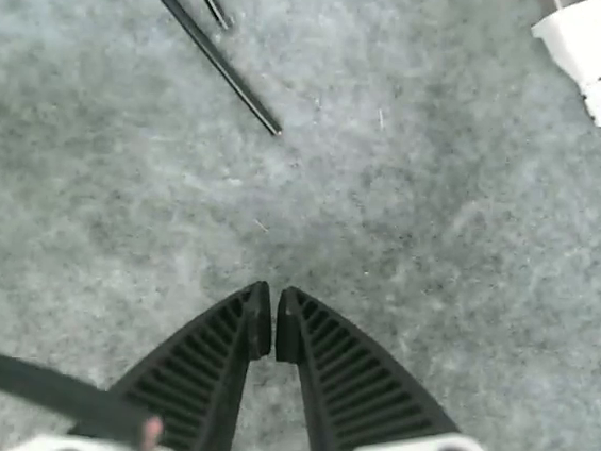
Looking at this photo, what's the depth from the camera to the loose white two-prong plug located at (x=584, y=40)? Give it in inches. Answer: 5.5in
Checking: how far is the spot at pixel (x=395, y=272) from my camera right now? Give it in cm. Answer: 14.0cm
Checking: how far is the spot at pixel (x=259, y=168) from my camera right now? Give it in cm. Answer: 13.7cm
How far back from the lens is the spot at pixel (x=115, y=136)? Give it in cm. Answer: 13.3cm
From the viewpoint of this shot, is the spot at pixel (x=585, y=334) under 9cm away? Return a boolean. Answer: false
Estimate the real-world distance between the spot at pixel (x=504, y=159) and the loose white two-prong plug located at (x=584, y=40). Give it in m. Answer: 0.041m
